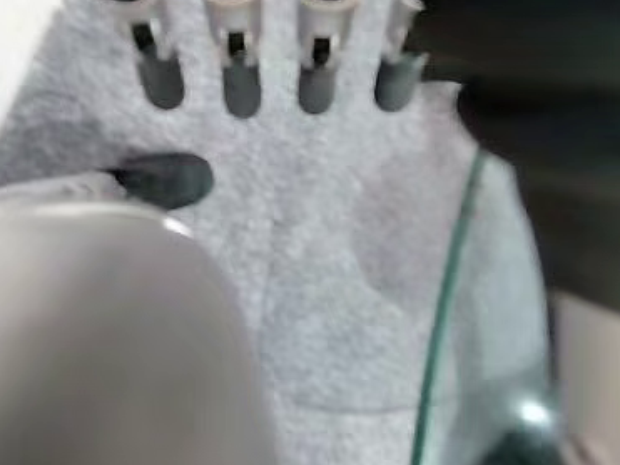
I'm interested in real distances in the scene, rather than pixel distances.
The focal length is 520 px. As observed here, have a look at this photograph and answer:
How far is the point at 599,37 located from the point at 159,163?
1.903 ft

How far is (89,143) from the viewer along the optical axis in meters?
0.593

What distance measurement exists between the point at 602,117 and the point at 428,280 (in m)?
0.685

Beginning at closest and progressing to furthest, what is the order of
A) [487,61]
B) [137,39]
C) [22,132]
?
1. [487,61]
2. [137,39]
3. [22,132]

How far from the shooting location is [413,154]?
699 mm

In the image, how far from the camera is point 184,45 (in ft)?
1.995

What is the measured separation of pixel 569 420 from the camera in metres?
0.134

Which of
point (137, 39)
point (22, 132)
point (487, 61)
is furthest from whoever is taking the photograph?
point (22, 132)

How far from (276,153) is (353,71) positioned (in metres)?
0.146

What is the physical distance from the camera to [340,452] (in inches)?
28.18

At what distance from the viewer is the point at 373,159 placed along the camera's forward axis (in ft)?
2.245

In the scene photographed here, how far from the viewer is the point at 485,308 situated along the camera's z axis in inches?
29.35

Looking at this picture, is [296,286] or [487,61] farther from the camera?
[296,286]

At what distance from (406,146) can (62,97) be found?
431 millimetres

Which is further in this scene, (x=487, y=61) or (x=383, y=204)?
(x=383, y=204)

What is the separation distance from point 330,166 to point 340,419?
34.2 centimetres

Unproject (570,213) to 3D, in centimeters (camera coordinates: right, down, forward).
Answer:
(4.4, -0.3, 9.1)

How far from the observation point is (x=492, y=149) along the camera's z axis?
8.8 cm

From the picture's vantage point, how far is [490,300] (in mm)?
745

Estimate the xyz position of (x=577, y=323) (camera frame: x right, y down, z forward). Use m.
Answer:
(0.055, 0.019, 0.110)

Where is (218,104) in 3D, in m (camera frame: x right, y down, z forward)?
(-0.113, -0.157, 0.624)

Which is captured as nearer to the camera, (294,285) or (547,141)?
(547,141)

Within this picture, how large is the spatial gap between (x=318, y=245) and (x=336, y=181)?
0.284 feet
